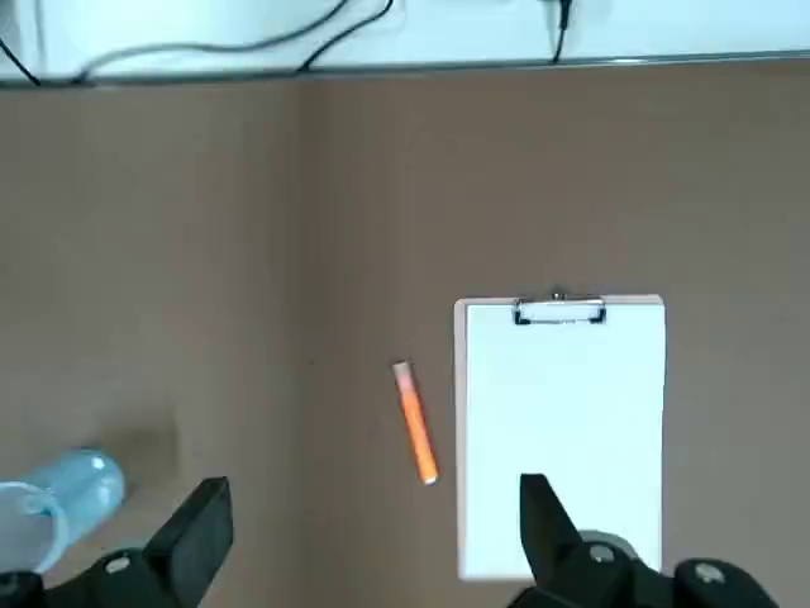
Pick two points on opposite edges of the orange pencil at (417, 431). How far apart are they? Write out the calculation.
Physical size ≈ 13.7 cm
Edges: (400, 362), (431, 483)
Size in pixels = sqrt((431 - 400)^2 + (483 - 362)^2) = 125 px
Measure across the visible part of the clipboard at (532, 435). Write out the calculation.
Physical size ≈ 22.0 cm
Edges: (457, 435), (661, 435)
Size in pixels = 661 - 457 = 204 px
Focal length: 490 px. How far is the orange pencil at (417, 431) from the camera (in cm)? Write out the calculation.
Depth = focal length * physical size / size in pixels = 490 * 13.7 / 125 = 53.7 cm
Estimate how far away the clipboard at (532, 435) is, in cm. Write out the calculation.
Depth = focal length * physical size / size in pixels = 490 * 22.0 / 204 = 52.8 cm
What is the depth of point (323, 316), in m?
0.524
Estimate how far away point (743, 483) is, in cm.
52.8
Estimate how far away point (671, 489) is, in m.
0.529
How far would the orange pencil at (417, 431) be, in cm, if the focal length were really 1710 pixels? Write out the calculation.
Depth = focal length * physical size / size in pixels = 1710 * 13.7 / 125 = 187.4 cm
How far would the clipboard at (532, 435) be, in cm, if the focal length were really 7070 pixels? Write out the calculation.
Depth = focal length * physical size / size in pixels = 7070 * 22.0 / 204 = 762.5 cm
